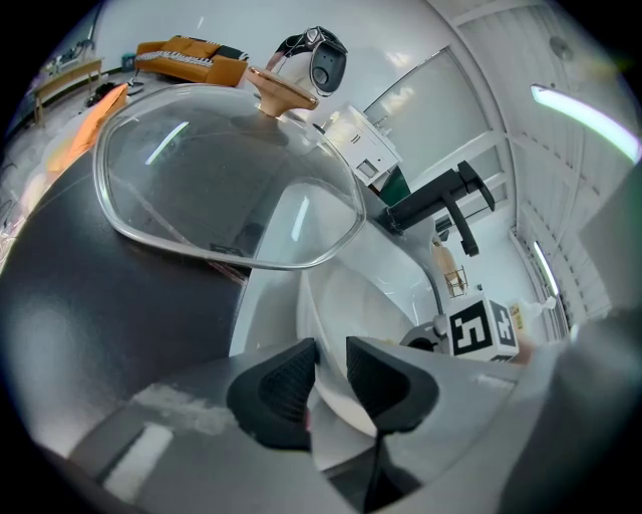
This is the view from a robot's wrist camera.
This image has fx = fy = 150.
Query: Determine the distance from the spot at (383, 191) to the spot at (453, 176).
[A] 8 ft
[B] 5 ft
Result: A
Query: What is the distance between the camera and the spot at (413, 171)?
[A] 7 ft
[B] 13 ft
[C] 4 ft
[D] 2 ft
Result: A
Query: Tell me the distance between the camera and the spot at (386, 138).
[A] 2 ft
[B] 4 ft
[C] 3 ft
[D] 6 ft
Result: D
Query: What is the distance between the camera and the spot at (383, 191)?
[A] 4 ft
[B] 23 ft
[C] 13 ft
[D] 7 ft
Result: D
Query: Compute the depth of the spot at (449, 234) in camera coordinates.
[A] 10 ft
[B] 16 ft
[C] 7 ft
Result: A
